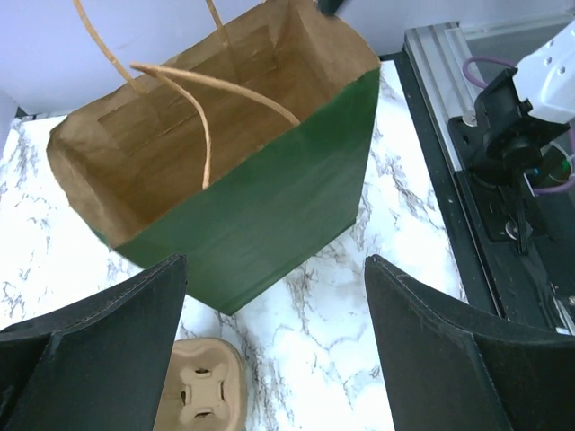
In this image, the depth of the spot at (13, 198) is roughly 57 centimetres.
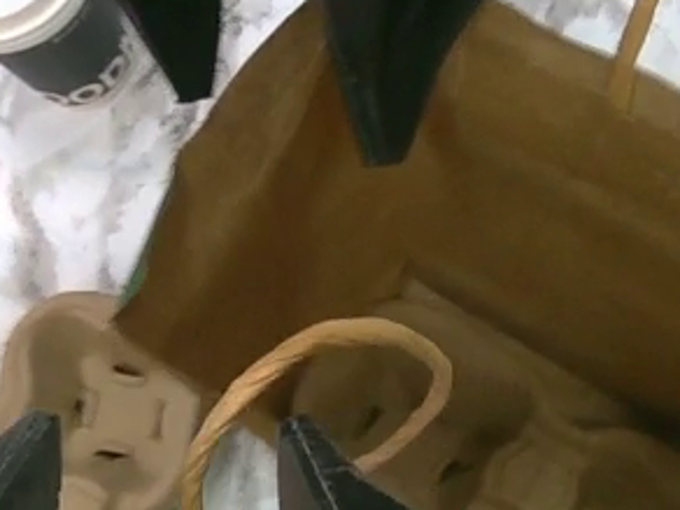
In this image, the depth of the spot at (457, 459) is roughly 43 centimetres.
